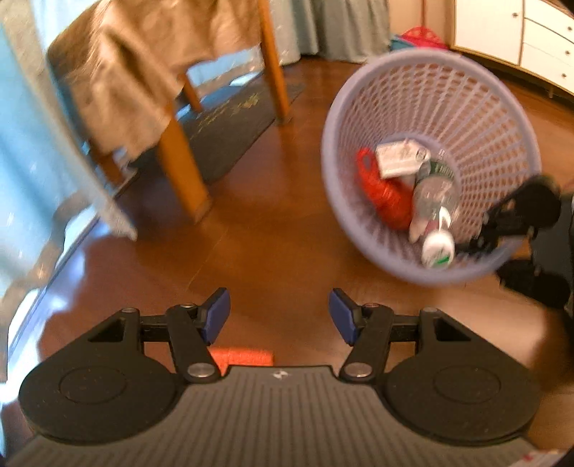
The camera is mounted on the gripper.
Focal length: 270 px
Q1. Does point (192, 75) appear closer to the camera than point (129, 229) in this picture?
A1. No.

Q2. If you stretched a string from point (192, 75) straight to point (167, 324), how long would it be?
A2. 84.7 cm.

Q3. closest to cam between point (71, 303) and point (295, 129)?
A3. Point (71, 303).

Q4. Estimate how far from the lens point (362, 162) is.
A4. 29.3 cm.

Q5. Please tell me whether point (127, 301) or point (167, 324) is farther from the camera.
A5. Point (127, 301).

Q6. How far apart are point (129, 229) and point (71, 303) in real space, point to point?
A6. 22.7 cm.

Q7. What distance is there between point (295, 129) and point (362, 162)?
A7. 36.9 cm.

